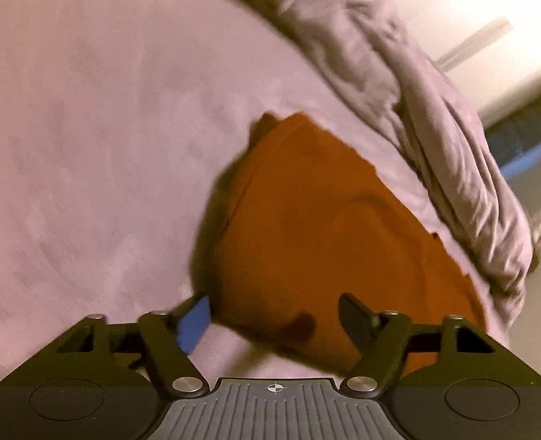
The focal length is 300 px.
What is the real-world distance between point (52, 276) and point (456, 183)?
24.04 inches

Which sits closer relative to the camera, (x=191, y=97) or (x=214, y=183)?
(x=214, y=183)

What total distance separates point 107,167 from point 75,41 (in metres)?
0.14

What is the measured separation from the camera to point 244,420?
4.9 centimetres

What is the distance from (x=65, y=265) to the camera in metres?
0.12

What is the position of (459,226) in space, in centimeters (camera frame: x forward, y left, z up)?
(53.9, -40.3, -1.1)

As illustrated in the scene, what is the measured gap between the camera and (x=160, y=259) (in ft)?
0.52

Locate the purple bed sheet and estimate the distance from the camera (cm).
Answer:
(76, 144), 15.1 cm

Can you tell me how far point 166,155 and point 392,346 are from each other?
7.06 inches

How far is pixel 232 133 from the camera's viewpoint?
0.811 feet

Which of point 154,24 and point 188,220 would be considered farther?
point 154,24

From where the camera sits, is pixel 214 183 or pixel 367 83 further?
pixel 367 83

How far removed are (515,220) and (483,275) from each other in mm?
159

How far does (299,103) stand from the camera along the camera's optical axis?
356 millimetres

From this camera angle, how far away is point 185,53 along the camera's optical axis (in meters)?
0.26

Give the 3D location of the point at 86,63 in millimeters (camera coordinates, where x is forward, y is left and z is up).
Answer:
(177, 146, 124)

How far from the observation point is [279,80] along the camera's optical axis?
353 millimetres

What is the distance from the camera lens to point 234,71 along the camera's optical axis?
0.30 metres
